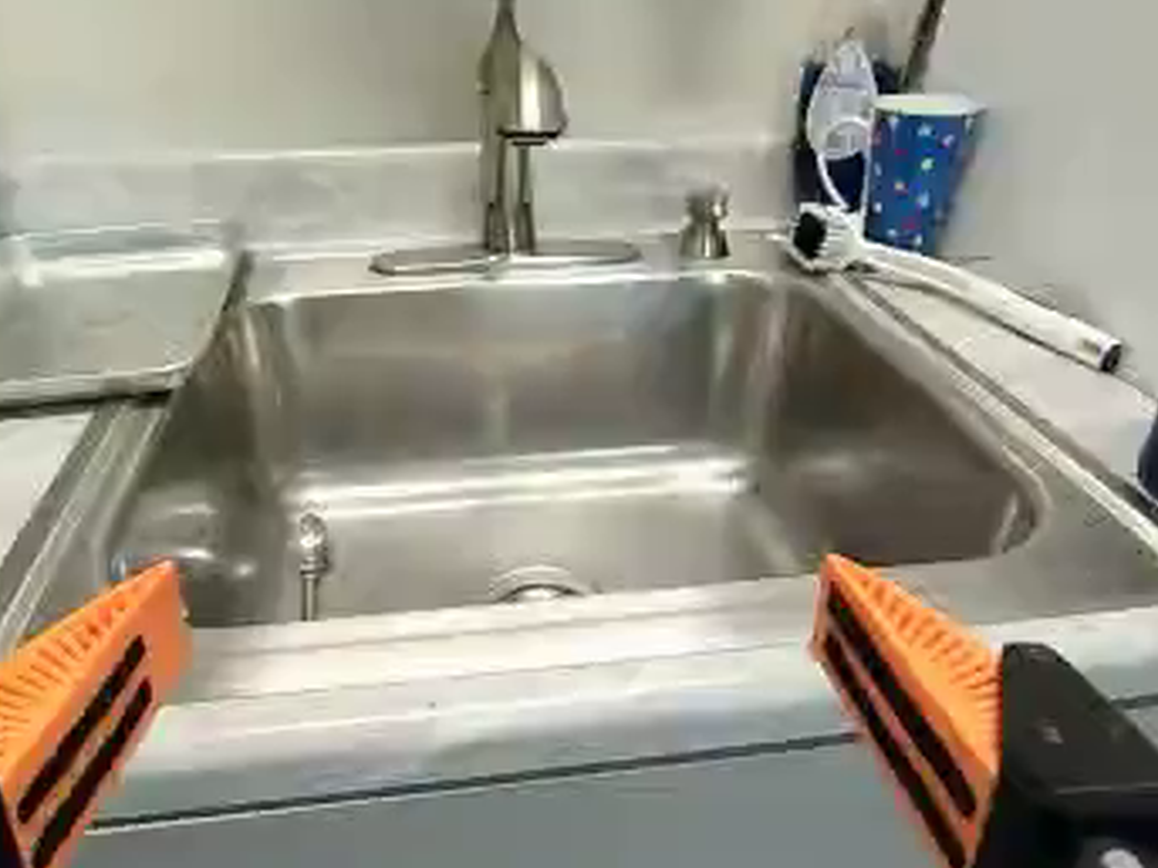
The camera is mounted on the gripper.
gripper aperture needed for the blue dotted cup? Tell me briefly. 78 mm wide.
